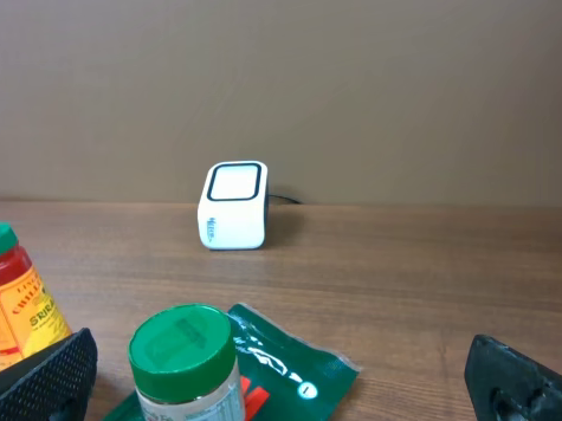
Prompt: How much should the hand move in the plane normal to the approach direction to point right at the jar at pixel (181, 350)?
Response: In the end effector's frame, pointing the fingers straight at the jar at pixel (181, 350) calls for a shift of 6.1 cm left and 10.2 cm down.

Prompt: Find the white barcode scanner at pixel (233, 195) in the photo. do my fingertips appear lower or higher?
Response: The fingertips are lower in the photo.

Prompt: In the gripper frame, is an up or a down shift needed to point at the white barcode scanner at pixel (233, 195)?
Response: To aim directly at the white barcode scanner at pixel (233, 195), the end effector must shift, in its own frame, down.

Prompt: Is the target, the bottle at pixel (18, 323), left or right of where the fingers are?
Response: left

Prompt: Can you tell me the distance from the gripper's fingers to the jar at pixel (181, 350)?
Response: The fingertips are 15.7 cm from the jar at pixel (181, 350).

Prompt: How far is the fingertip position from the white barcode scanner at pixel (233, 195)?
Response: My estimate: 43.8 cm.

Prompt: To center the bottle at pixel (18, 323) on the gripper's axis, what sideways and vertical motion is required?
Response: The sideways and vertical offset from the gripper's axis to the bottle at pixel (18, 323) is 18.8 cm left and 11.3 cm down.

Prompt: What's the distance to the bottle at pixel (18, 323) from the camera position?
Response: I'd estimate 27.0 cm.

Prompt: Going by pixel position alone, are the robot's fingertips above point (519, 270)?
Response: No.

